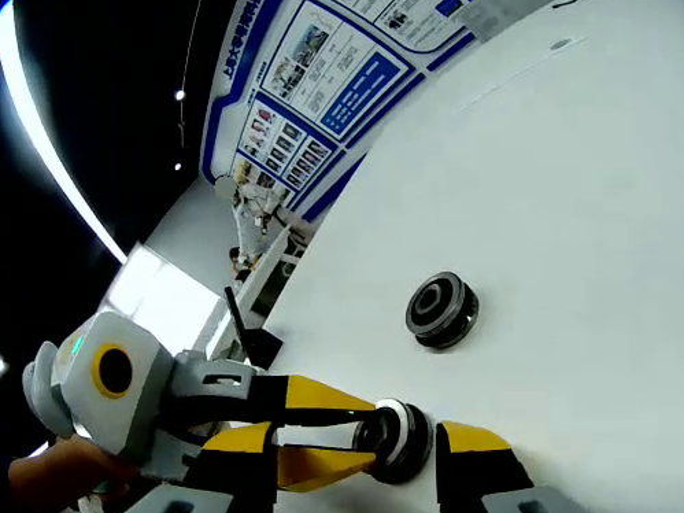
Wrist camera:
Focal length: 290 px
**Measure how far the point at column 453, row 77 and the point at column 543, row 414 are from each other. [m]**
0.864

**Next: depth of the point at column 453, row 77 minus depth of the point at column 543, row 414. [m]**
0.597

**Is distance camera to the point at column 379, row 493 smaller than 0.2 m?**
Yes

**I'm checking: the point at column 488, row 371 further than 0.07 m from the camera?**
Yes

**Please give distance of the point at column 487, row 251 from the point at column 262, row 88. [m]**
3.064

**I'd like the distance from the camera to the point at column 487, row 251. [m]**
0.169

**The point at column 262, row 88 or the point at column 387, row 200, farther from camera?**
point at column 262, row 88

